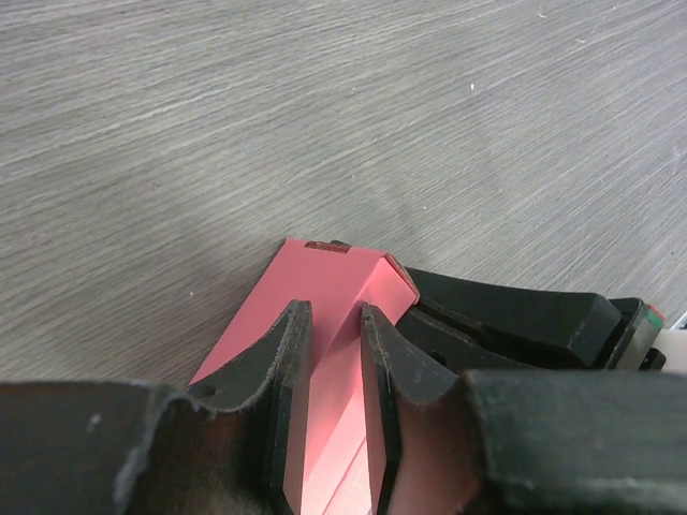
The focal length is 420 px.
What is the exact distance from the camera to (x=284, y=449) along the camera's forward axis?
0.08m

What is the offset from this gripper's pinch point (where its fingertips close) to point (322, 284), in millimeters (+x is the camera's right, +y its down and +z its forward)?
(-5, -8, 18)

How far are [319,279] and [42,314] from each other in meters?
0.11

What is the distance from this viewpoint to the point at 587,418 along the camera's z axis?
32 mm

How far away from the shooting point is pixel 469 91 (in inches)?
10.93

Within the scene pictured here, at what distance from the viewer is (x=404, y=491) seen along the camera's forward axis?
0.213 ft

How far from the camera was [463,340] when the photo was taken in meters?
0.15

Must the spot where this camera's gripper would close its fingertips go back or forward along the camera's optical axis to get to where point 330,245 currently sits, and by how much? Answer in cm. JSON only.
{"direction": "forward", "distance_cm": 3.4}

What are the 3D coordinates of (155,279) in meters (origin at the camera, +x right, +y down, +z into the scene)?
(-0.085, 0.009, 0.189)

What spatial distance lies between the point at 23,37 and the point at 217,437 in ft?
0.63

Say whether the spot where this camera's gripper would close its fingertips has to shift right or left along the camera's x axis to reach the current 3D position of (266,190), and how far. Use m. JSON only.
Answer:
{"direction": "left", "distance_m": 0.036}

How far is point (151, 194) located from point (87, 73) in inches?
2.15

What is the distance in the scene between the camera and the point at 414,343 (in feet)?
0.51

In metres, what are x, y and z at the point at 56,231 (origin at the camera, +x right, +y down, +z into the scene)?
(-0.118, -0.012, 0.170)

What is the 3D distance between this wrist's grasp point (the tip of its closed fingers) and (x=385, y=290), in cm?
2.1

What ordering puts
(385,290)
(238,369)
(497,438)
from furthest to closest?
(385,290)
(238,369)
(497,438)

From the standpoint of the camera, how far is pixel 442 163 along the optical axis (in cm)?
26.9

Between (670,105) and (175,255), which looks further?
(670,105)

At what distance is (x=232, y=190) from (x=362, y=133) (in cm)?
8.2

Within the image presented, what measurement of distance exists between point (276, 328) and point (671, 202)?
46.2 cm

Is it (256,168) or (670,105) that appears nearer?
(256,168)

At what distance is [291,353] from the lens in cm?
9.6

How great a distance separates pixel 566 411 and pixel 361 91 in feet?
0.76

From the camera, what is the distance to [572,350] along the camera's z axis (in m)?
0.12

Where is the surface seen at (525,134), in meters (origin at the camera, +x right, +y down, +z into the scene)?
(0.132, -0.091, 0.305)

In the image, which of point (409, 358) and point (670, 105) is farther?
point (670, 105)

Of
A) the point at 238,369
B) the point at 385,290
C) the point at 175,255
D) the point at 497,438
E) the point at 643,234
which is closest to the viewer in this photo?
the point at 497,438
